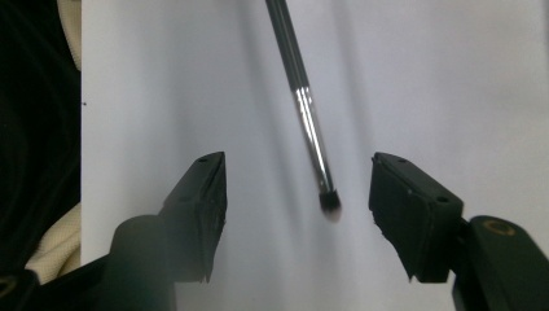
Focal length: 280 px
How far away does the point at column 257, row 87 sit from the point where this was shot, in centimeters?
approximately 16.6cm
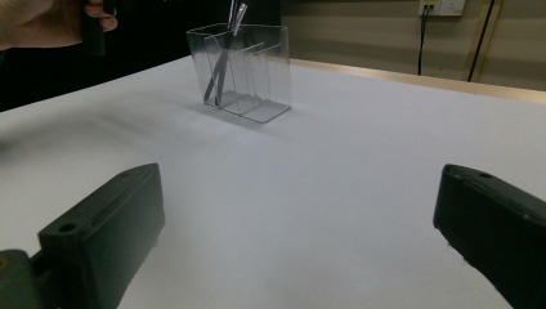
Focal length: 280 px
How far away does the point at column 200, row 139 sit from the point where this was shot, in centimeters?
approximately 32.5cm
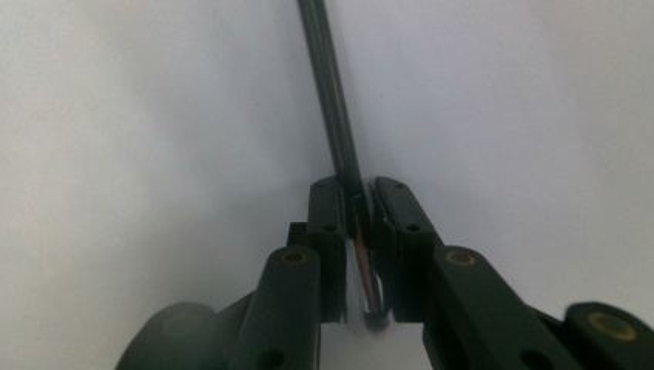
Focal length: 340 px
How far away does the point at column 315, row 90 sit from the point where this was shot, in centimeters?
approximately 10.0cm
